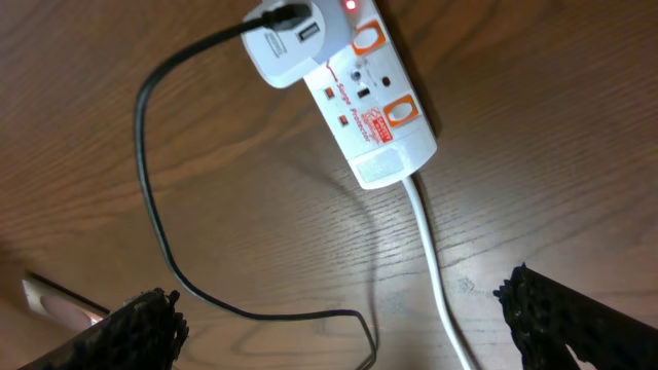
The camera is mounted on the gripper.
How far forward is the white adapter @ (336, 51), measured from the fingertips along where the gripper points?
5.9 in.
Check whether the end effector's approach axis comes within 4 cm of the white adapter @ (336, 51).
No.
